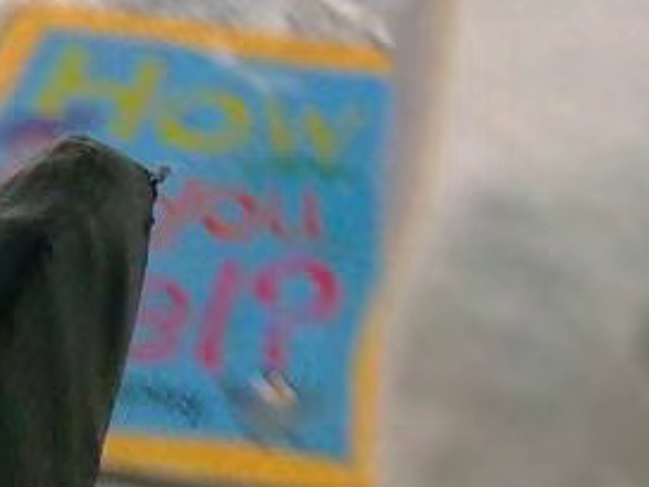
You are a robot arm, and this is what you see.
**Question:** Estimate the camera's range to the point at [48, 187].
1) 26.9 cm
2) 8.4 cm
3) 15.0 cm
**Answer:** 2

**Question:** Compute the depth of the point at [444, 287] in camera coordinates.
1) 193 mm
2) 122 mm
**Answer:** 1

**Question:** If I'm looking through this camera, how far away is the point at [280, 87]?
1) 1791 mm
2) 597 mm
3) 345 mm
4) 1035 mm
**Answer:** 3

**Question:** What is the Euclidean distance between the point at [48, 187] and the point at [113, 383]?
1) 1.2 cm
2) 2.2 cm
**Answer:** 2

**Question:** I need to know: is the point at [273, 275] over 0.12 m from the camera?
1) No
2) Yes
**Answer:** 2

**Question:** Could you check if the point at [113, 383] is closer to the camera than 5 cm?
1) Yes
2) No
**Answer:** 2

